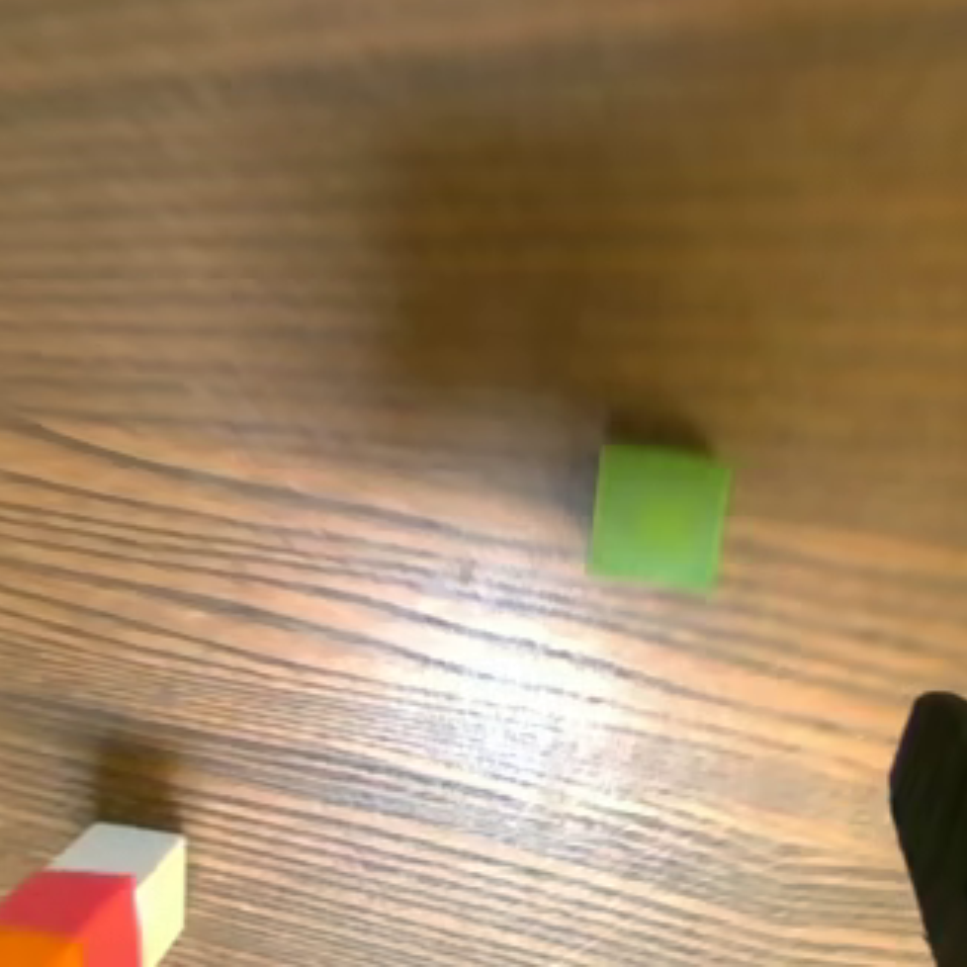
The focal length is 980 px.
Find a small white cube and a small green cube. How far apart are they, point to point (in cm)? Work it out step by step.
Small white cube: pixel (161, 900), depth ≈ 23.4 cm
Small green cube: pixel (659, 514), depth ≈ 19.5 cm
Gap across the image ≈ 14.7 cm
Depth gap = 23.4 - 19.5 = 3.9 cm
Total distance = sqrt(gap across the image^2 + depth gap^2) = sqrt(14.7^2 + 3.9^2) = 15.2 cm
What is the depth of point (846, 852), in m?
0.219
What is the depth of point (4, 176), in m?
0.245
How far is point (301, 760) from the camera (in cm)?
24.1
